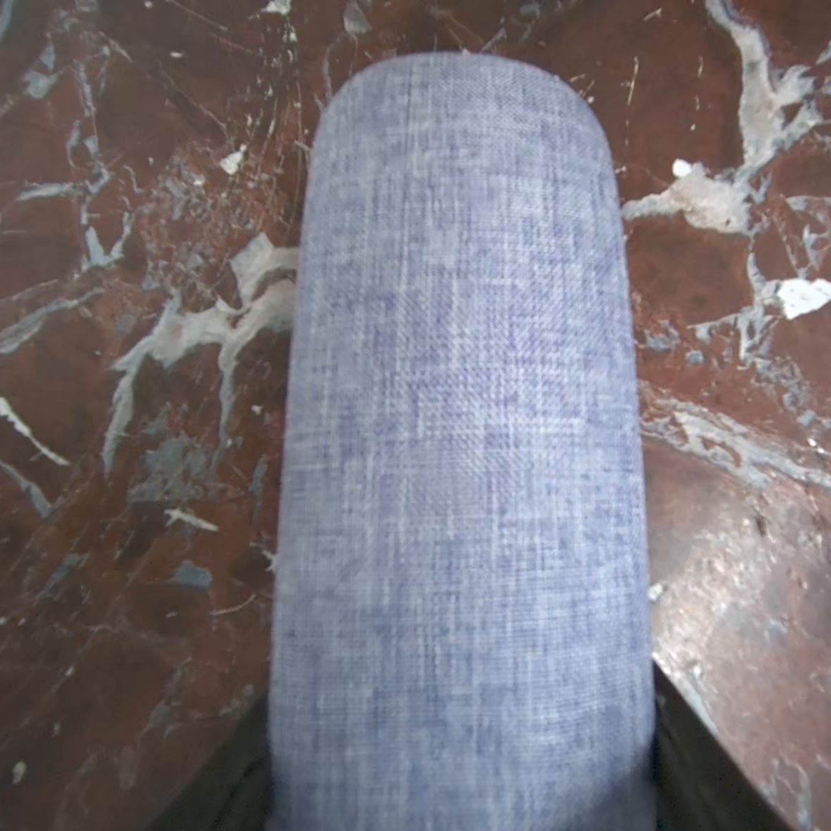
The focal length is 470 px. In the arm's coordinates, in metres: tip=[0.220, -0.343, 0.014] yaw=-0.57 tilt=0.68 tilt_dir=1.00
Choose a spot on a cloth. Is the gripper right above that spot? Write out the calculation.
Cloth: at (461, 715)
Going straight down, the gripper lands at: (471, 684)
Gap right in the image ≈ -0.001 m
Gap up in the image ≈ 0.005 m (measured parallel to the ground, though from here the point appears below the landing spot)
Image right, in the arm's axes = (cos(yaw), sin(yaw)) = (cos(-0.57), sin(-0.57)) = (0.842, -0.540)
Image up, in the arm's axes = (-sin(yaw), cos(yaw)) = (0.540, 0.842)
Move = gap right * image right + gap up * image up = -0.001 * (0.842, -0.540) + 0.005 * (0.540, 0.842) = (0.002, 0.005) m
Goal = tip + move = (0.220, -0.343) + (0.002, 0.005) = (0.222, -0.338) m
Distance to move = sqrt(0.002^2 + 0.005^2) = 0.005 m
Lined up (within 0.02 m)? 0.005 < 0.02, so yes
